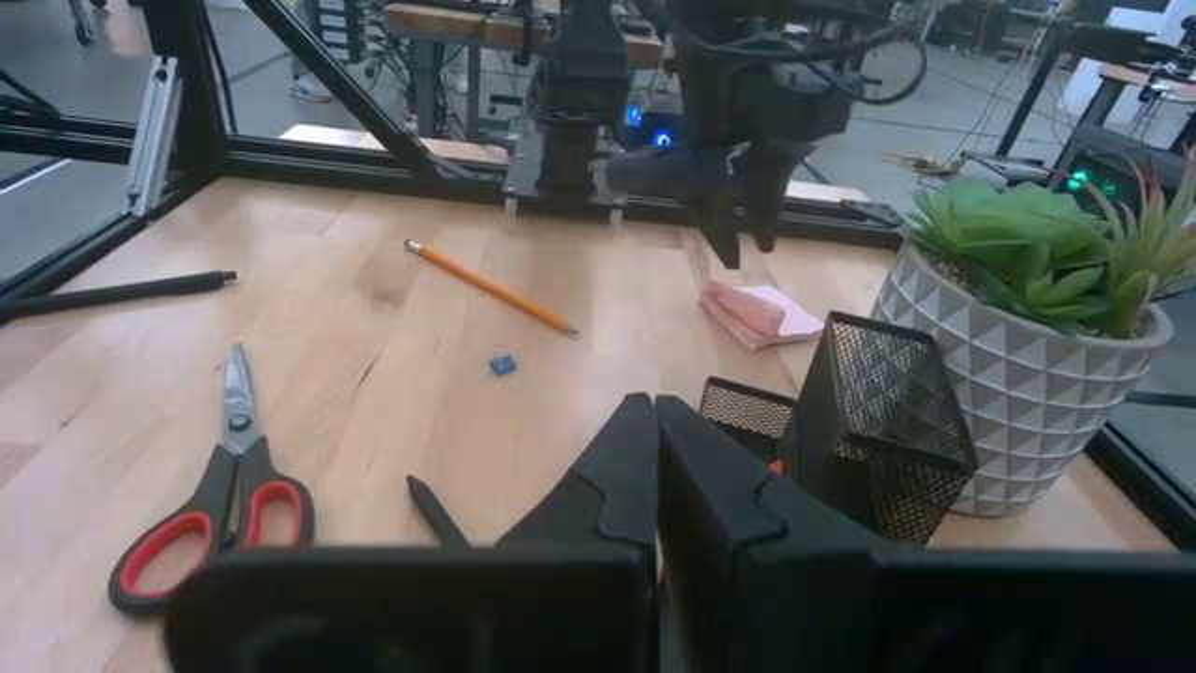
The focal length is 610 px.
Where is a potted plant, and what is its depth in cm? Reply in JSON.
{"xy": [1032, 277], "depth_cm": 29.5}
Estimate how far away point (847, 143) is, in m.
3.837
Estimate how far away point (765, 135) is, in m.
0.387
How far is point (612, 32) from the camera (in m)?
0.562
